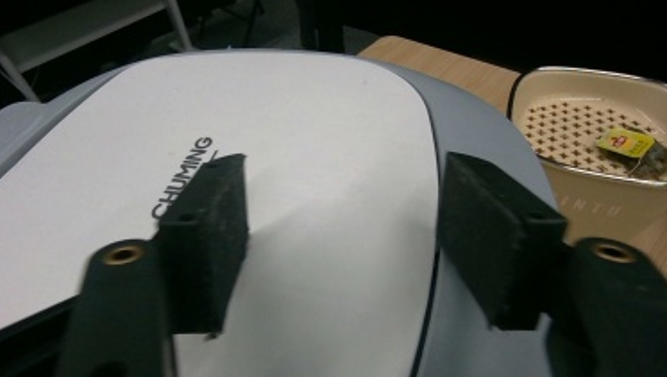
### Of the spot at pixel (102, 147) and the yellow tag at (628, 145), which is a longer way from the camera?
yellow tag at (628, 145)

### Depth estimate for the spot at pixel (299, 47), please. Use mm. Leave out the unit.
1977

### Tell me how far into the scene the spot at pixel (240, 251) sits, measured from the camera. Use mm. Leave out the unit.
87

